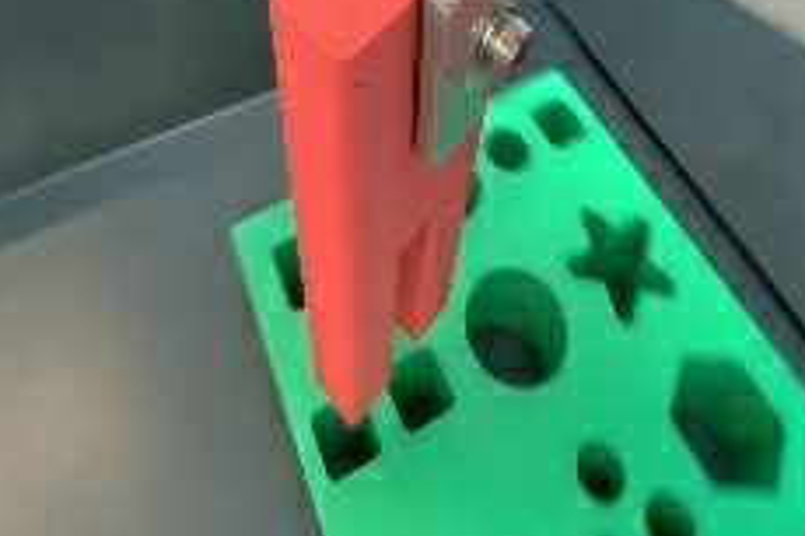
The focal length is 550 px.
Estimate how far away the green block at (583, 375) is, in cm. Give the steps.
Physical size ≈ 22.8 cm
Edge pixels: (315, 510), (732, 301)
Apparent size = √((732 − 315)² + (510 − 301)²) = 466 px
Distance from the camera = focal length × physical size ÷ apparent size = 550 × 22.8 ÷ 466 = 26.9 cm
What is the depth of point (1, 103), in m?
0.359
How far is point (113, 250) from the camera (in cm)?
36.3
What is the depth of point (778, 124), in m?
0.342
